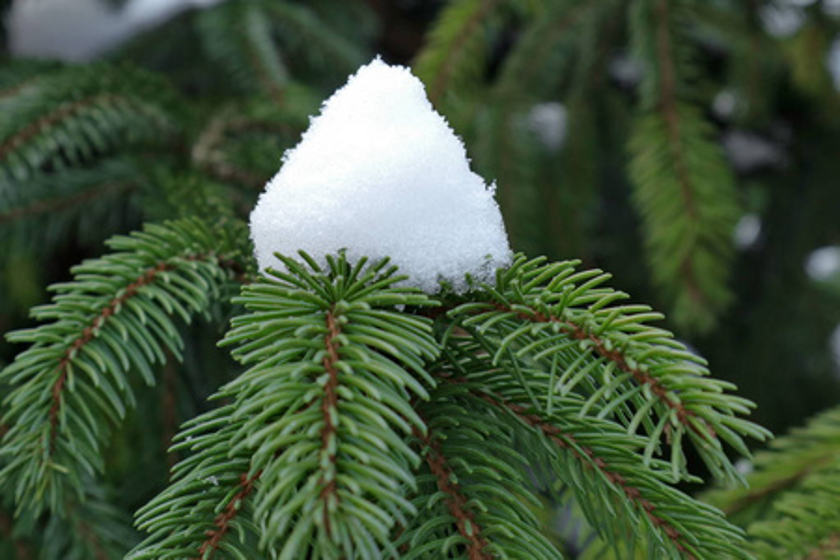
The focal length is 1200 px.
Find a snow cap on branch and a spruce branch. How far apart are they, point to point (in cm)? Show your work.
Snow cap on branch: pixel (383, 187), depth ~ 24.0 cm
Spruce branch: pixel (605, 361), depth ~ 22.5 cm
Difference in the image plane ~ 5.4 cm
Depth difference = 24.0 - 22.5 = 1.5 cm
Total distance = sqrt(difference in the image plane**2 + depth difference**2) = sqrt(5.4**2 + 1.5**2) = 5.6 cm
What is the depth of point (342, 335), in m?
0.21
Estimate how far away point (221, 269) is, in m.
0.28
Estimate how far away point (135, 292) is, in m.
0.27
